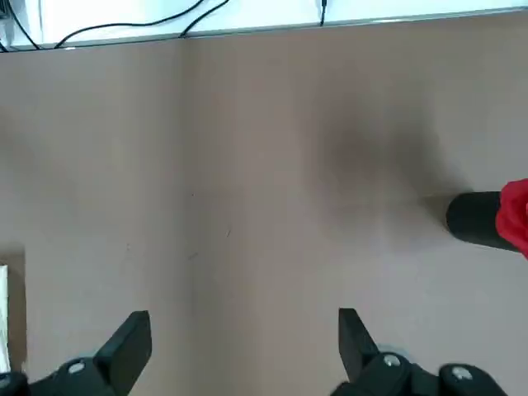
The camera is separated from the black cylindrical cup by 52 cm.
